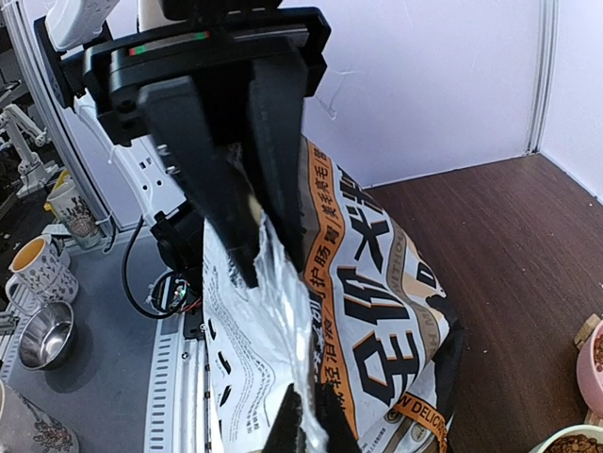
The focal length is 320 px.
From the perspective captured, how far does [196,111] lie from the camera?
98mm

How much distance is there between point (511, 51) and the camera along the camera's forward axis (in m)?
0.514

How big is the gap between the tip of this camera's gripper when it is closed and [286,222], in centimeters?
6.0

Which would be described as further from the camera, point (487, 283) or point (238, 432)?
point (487, 283)

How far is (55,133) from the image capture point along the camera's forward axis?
460mm

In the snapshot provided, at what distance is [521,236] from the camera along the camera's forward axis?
0.436m

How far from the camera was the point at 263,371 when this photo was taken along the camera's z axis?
0.508 feet

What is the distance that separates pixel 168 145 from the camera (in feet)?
0.316

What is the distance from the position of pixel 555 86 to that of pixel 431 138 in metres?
0.343

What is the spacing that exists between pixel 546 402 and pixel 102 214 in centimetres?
80.4

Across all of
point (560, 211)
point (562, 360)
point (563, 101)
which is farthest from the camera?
point (563, 101)

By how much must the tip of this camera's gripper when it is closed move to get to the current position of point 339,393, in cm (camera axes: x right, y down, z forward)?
(1.3, 2.0, 3.6)

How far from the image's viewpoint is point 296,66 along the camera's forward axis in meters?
0.109

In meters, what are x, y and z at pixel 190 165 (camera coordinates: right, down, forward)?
(-0.038, -0.019, 0.100)

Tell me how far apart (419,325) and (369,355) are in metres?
0.042

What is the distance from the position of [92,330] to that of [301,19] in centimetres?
53.1

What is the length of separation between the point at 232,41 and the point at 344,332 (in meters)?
0.141

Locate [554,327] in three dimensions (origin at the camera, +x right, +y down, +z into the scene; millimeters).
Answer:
(318, 133, 310)

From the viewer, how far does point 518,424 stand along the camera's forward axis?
240 mm

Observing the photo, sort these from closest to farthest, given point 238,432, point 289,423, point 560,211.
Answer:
1. point 289,423
2. point 238,432
3. point 560,211

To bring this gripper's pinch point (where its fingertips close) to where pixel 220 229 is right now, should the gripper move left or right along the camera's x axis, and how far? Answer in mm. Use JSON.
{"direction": "left", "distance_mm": 31}

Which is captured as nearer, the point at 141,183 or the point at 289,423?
the point at 289,423

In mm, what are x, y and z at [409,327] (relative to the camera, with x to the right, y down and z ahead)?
(58, 58, 169)

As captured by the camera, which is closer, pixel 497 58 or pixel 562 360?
pixel 562 360

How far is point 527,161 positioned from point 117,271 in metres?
0.880

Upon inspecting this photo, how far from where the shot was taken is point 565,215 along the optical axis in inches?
17.64

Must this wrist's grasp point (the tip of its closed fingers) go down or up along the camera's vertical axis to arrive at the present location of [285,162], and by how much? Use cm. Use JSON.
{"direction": "up", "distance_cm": 7.6}
